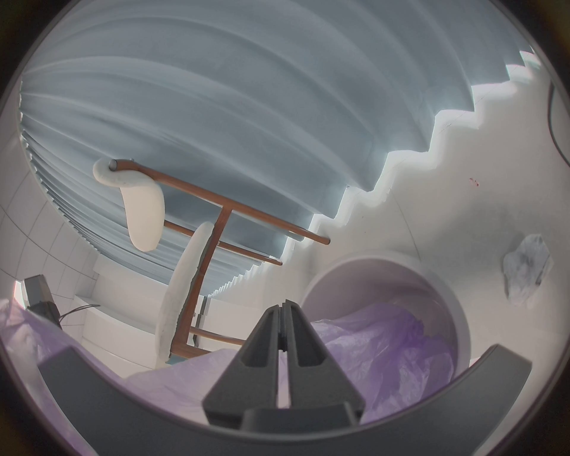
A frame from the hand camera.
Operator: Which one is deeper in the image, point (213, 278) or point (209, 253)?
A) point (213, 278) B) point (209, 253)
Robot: A) point (213, 278)
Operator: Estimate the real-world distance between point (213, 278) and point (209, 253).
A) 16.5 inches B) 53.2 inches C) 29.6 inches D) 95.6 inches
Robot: B) 53.2 inches
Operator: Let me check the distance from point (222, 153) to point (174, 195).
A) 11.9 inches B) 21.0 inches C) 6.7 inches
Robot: A) 11.9 inches
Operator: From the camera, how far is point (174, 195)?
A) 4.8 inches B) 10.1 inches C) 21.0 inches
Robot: C) 21.0 inches
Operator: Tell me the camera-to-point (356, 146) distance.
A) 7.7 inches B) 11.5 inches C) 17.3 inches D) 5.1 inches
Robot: C) 17.3 inches
